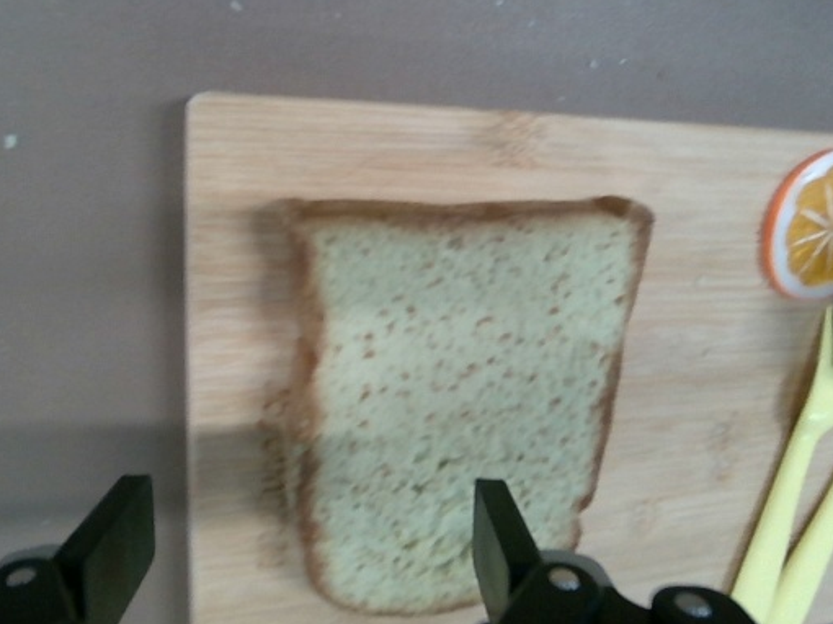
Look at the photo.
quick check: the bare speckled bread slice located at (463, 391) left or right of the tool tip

right

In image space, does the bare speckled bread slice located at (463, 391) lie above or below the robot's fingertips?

above

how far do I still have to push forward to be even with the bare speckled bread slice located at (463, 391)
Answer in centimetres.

3

